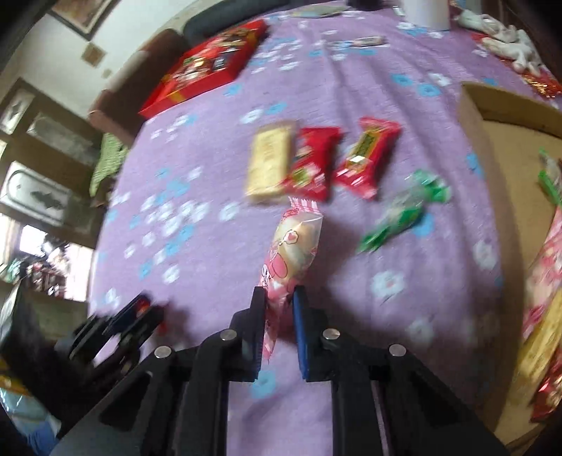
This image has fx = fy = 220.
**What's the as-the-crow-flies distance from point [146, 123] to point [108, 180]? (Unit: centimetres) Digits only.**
157.8

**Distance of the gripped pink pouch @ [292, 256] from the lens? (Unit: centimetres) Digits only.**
11.0

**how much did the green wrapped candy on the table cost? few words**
can't tell from the photo

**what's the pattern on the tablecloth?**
small white and blue flowers

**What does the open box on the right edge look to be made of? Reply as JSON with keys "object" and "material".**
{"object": "open box", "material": "cardboard"}

